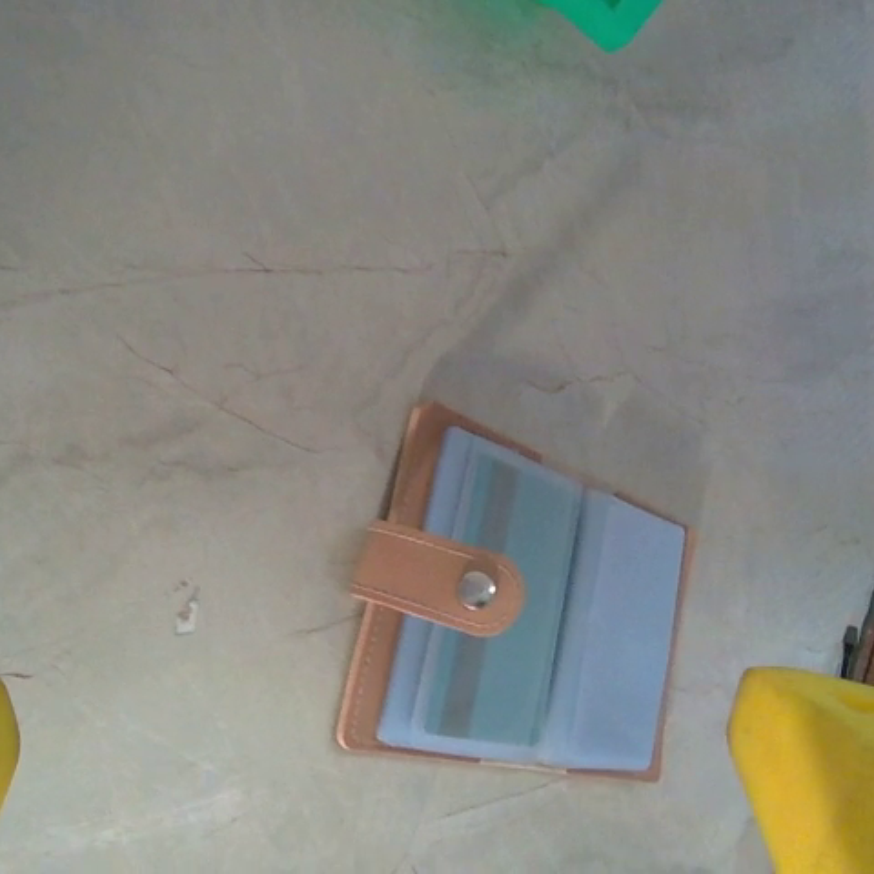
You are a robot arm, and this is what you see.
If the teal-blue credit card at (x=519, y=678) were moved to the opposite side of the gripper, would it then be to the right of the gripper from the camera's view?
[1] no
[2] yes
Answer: 1
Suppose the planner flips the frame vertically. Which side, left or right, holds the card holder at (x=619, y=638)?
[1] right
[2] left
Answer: 1
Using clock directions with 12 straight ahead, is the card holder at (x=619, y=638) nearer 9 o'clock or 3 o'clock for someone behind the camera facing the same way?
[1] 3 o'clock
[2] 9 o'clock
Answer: 1
